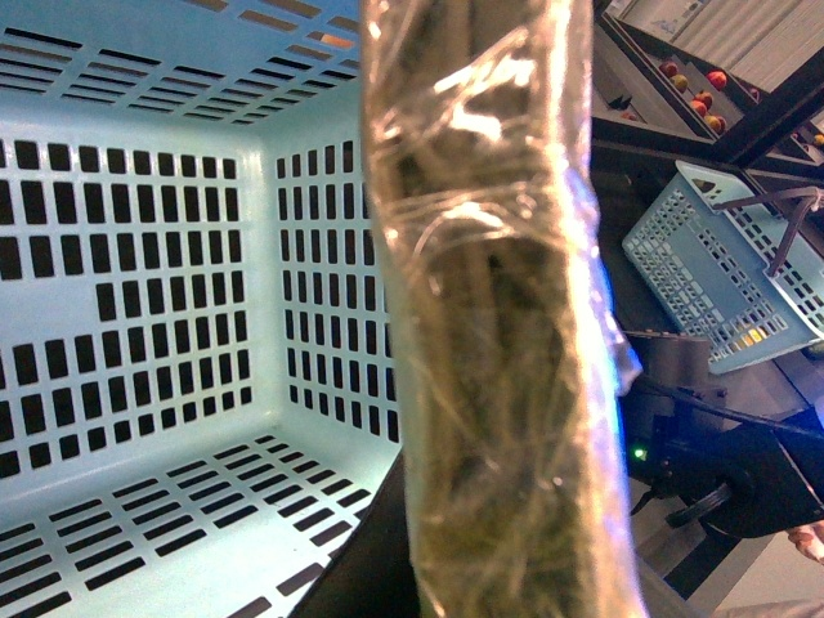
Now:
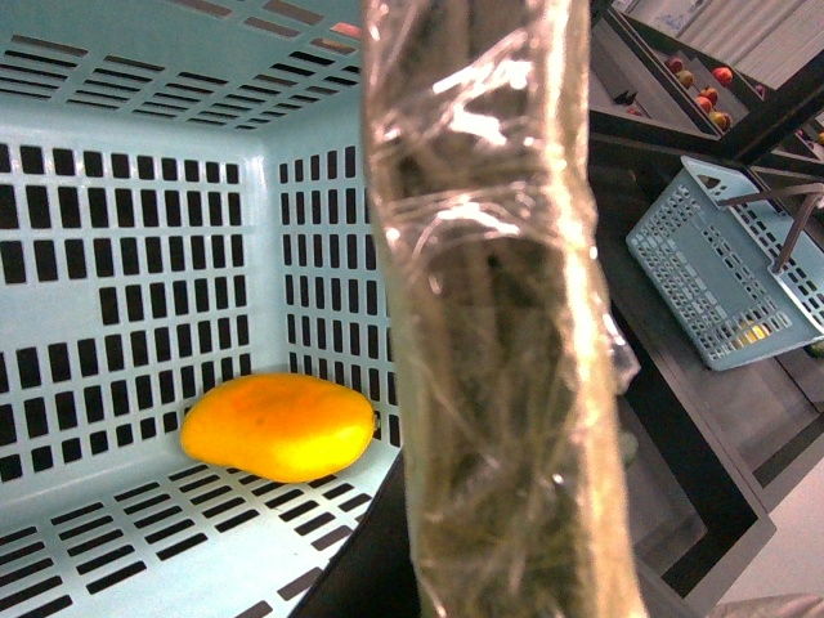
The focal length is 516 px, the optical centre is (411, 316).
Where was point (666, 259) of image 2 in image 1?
[662, 263]
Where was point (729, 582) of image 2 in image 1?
[727, 587]
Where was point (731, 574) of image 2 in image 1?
[730, 579]
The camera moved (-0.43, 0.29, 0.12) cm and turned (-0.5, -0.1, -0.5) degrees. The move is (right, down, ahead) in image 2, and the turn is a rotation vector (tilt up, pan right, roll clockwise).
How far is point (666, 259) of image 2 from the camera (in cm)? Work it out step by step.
Same point in image 1: (662, 263)
Lens distortion: small
With the camera's turn undone = (662, 263) rotated by (0.5, 0.1, 0.5) degrees = (664, 261)
Parallax in x = 664 - 666 = -2 px, too small to triangulate
Depth ≈ 99.3 cm
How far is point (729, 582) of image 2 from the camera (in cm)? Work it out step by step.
Same point in image 1: (727, 587)
Lens distortion: small
With the camera's turn undone = (727, 587) rotated by (0.5, 0.1, 0.5) degrees = (724, 584)
Parallax in x = 724 - 729 = -5 px, too small to triangulate
Depth ≈ 55.7 cm
